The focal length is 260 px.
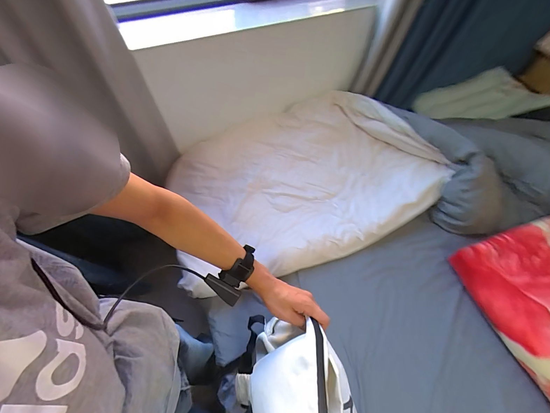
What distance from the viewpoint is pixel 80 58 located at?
27.29 inches

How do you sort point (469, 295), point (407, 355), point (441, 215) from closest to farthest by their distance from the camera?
1. point (407, 355)
2. point (469, 295)
3. point (441, 215)

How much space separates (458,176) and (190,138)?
1.037m

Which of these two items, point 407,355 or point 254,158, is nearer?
point 407,355

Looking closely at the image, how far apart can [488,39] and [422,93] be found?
0.277 m

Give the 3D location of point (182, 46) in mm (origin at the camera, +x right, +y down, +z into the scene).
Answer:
(-268, -461, 742)

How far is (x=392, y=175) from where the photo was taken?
1.013 m

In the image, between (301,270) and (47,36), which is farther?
(301,270)

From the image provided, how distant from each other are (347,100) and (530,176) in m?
0.777

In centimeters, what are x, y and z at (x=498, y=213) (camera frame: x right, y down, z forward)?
(81.6, 2.6, 93.8)

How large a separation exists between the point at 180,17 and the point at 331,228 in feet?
3.153

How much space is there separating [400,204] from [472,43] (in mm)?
702

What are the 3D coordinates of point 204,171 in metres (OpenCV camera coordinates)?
(-0.275, -0.138, 1.008)

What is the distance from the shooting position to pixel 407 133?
3.269 feet

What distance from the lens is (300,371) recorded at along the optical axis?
37.2 cm

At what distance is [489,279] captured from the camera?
84.4 cm

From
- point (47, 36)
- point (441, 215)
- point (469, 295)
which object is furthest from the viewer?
point (441, 215)

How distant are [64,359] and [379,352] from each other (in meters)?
0.859

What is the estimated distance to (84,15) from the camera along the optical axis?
645mm

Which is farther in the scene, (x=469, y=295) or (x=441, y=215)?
(x=441, y=215)

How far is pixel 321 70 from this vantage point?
41.42 inches

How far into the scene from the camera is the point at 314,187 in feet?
3.267

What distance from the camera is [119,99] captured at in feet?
2.674
